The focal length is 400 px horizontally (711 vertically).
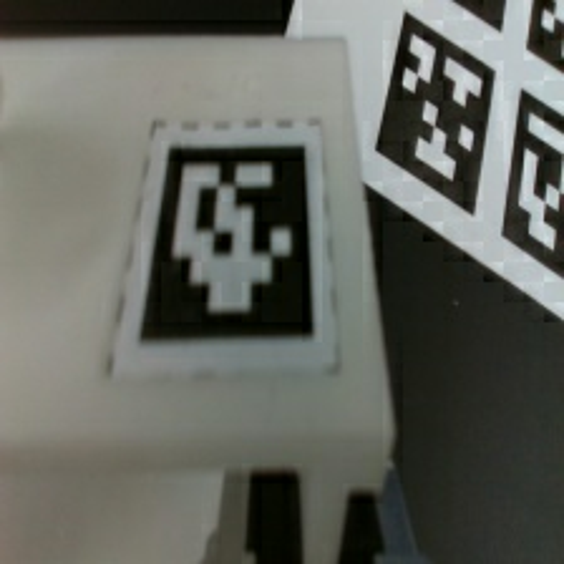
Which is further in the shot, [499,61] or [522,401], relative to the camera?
[499,61]

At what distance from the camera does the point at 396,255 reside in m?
0.181

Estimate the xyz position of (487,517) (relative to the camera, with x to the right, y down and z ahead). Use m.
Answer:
(0.082, 0.055, 0.163)

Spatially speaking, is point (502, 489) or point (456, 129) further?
point (456, 129)

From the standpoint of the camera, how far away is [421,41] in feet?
0.666

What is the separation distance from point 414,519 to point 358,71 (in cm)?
11.9

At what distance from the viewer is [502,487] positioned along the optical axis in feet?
0.543

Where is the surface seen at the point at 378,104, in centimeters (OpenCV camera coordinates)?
(4.5, -4.8, 19.5)

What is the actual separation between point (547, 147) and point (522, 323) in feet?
0.181

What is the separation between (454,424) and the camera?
169 millimetres

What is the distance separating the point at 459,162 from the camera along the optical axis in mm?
192

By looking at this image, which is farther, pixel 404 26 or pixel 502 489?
pixel 404 26

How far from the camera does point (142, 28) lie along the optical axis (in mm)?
198

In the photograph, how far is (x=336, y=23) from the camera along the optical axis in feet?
0.661

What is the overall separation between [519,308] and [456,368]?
35 mm

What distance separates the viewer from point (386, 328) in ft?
0.573

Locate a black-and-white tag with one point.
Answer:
(227, 240)

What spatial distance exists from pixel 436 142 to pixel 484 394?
0.070 metres
